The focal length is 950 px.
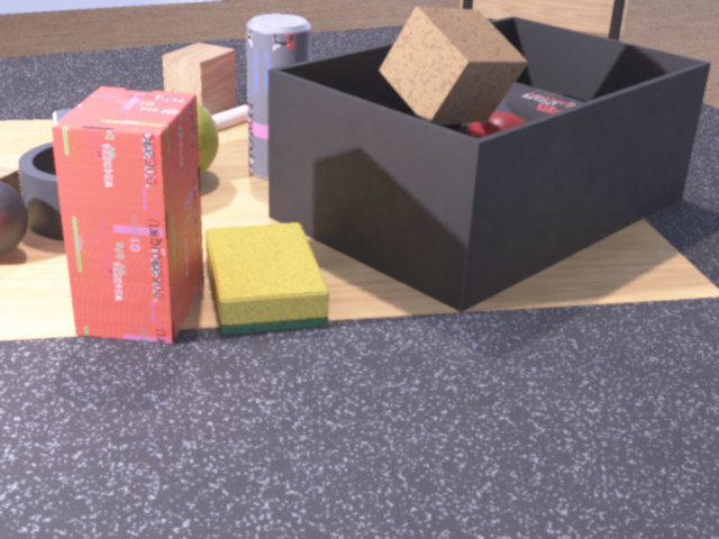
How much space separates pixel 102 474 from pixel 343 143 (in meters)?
0.295

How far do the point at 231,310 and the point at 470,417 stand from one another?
163mm

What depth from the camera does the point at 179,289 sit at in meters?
0.593

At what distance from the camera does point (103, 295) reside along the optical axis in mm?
578

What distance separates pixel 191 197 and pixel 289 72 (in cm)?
16.1

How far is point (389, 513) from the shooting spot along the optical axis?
0.462m

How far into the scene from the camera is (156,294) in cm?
57.3

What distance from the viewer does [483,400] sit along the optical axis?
0.549 m

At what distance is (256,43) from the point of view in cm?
77.1

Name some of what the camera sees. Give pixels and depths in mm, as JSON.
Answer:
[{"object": "sponge", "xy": [265, 279], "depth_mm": 614}, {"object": "block", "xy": [203, 75], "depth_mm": 925}, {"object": "box", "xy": [132, 211], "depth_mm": 549}]

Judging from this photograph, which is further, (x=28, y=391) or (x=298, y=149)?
(x=298, y=149)

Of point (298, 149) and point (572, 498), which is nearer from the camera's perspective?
point (572, 498)

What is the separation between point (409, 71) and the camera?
0.689 m

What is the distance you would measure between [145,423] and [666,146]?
0.480 metres

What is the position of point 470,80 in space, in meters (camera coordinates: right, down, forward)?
(0.078, -0.133, 0.670)

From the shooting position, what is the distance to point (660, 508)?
1.554 feet

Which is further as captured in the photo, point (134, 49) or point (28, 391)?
point (134, 49)

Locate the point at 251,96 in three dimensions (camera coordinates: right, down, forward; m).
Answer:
(-0.091, -0.145, 0.798)
